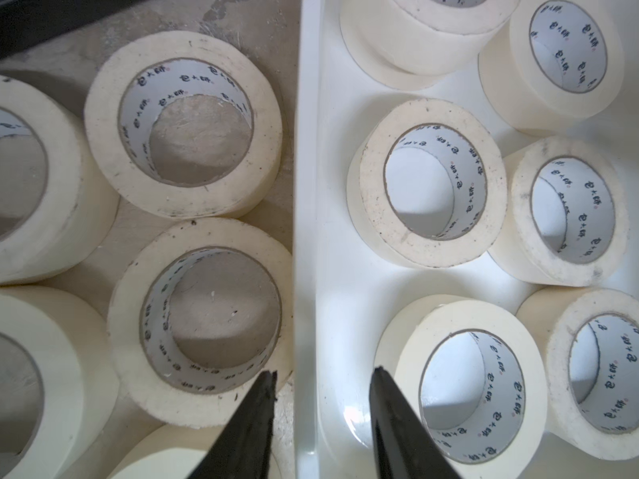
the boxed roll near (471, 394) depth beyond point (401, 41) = 4.3 cm
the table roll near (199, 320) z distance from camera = 19.5 cm
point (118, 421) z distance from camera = 18.4 cm
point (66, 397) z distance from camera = 15.0 cm
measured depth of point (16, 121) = 16.0 cm
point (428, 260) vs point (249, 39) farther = point (249, 39)
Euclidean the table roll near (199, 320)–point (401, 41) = 22.4 cm
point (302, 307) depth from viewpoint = 11.4 cm
